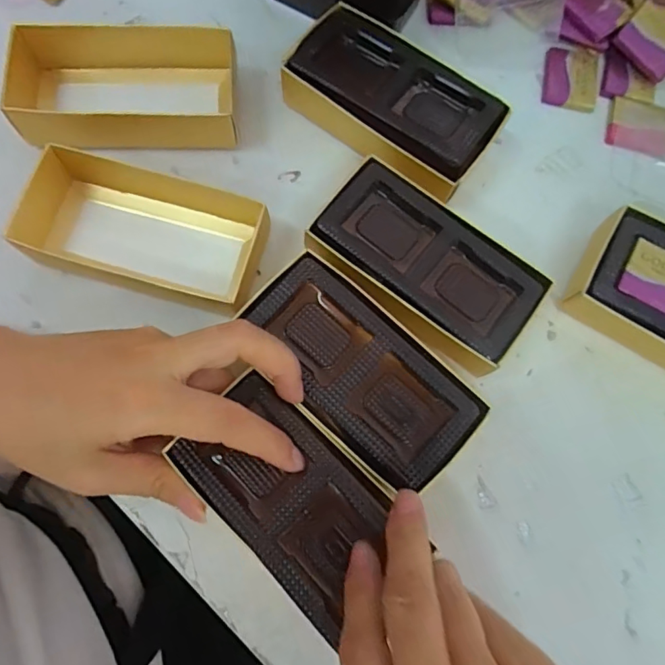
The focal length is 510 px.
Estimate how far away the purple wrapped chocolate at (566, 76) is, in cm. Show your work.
Endpoints: (577, 47), (577, 111)
Actual size ≈ 3.9 cm
Apparent size = 111 - 47 = 64 px
Distance from the camera = focal length × actual size / apparent size = 510 × 3.9 / 64 = 31.1 cm
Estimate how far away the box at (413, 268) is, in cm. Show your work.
Endpoints: (330, 200), (520, 334)
Actual size ≈ 12.0 cm
Apparent size = √((520 - 330)² + (334 - 200)²) = 232 px
Distance from the camera = focal length × actual size / apparent size = 510 × 12.0 / 232 = 26.4 cm
